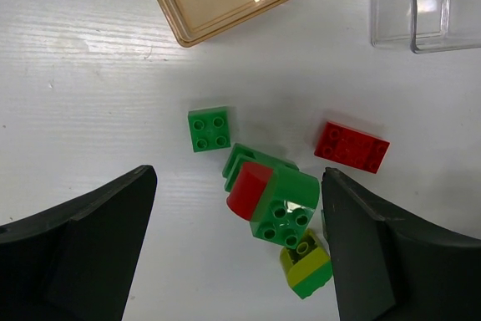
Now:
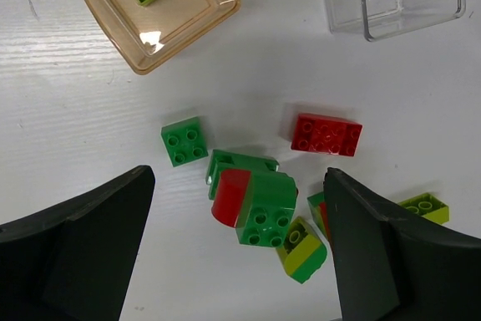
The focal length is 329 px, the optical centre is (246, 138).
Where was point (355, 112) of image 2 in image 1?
[385, 128]
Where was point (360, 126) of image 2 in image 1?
[387, 143]
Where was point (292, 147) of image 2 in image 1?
[316, 153]
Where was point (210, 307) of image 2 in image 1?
[203, 308]
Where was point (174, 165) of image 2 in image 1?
[195, 150]
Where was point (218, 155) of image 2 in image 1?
[240, 148]
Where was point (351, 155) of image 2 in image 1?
[374, 171]
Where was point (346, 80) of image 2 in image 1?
[379, 95]
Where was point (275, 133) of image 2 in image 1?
[299, 136]
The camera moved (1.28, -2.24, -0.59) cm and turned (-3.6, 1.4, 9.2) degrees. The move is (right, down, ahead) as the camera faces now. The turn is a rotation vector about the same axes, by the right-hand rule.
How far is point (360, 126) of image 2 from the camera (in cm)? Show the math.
In image 1: (387, 143)
Lens distortion: small
Corrected for the turn = (387, 143) rotated by (3.6, -1.4, -9.2) degrees = (375, 101)
Parallax in y = 101 - 126 = -25 px
Pixels from centre = 101 - 138 = -37 px
Depth = (focal length * move down - pixels from centre * move ahead) / parallax = (329 * (-2.24) - (-37) * (-0.59)) / (-25) = (-736.96 - 21.83) / (-25) = -758.79 / (-25) = 30.4 cm
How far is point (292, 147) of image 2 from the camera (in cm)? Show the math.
In image 1: (316, 153)
Lens distortion: small
Corrected for the turn = (316, 153) rotated by (3.6, -1.4, -9.2) degrees = (308, 122)
Parallax in y = 122 - 147 = -25 px
Pixels from centre = 122 - 138 = -16 px
Depth = (focal length * move down - pixels from centre * move ahead) / parallax = (329 * (-2.24) - (-16) * (-0.59)) / (-25) = (-736.96 - 9.44) / (-25) = -746.4 / (-25) = 29.9 cm
